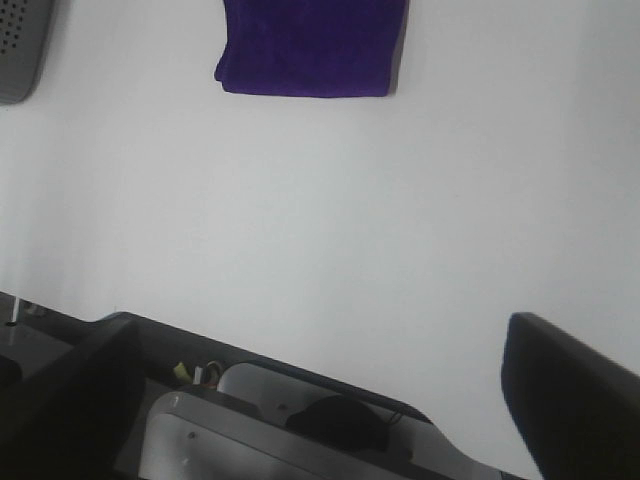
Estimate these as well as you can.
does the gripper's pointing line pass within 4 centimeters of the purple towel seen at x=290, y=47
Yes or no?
no
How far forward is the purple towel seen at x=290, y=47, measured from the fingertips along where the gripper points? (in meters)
Approx. 0.378 meters.
